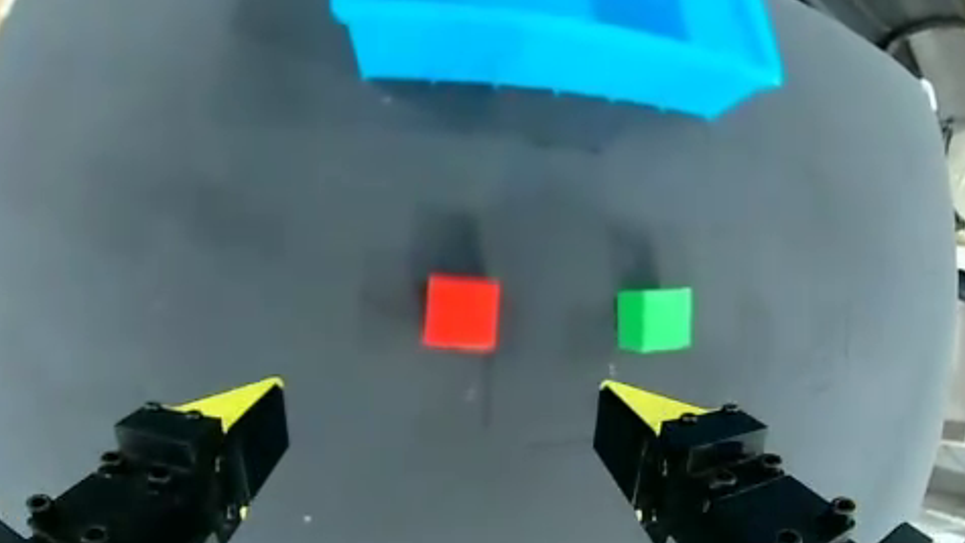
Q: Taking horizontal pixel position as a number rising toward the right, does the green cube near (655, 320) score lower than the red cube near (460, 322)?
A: no
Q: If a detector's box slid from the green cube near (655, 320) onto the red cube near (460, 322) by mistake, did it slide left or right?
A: left
